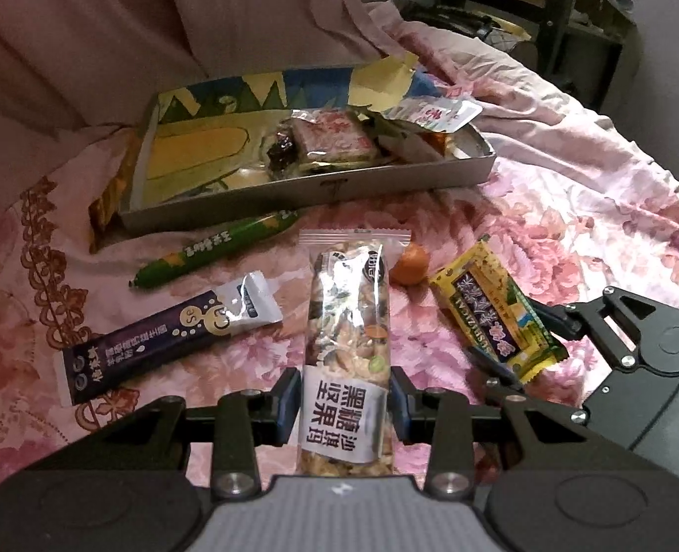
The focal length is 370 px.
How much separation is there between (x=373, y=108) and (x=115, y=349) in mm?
397

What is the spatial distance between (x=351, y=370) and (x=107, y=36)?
54.3 cm

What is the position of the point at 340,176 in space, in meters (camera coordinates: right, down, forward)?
(0.000, -0.081, 0.294)

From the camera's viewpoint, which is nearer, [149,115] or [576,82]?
[149,115]

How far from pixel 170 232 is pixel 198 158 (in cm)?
11.9

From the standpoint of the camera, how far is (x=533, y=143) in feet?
1.364

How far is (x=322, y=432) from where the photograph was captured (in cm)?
12.5

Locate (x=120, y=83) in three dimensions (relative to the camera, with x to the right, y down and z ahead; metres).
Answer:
(-0.317, -0.282, 0.410)

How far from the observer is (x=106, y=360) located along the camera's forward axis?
0.211 metres

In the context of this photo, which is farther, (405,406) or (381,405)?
(381,405)

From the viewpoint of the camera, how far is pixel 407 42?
1.728ft

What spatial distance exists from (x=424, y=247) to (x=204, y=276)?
0.592 feet

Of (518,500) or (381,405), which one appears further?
(381,405)

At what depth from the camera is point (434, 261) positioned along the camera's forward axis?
0.298 m

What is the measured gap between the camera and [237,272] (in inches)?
10.79

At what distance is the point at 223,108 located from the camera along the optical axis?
0.420 m

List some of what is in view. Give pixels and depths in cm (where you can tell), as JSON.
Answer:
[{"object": "cracker packet", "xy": [499, 310], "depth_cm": 22.8}, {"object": "grey tray box", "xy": [321, 187], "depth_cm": 29.9}, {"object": "green sausage stick", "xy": [222, 251], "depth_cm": 27.4}, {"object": "pink floral bedspread", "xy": [588, 221], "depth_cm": 33.4}, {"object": "purple sachet", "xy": [168, 340], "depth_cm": 22.5}, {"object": "clear nut bar packet", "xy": [351, 310]}]

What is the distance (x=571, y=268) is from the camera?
285mm
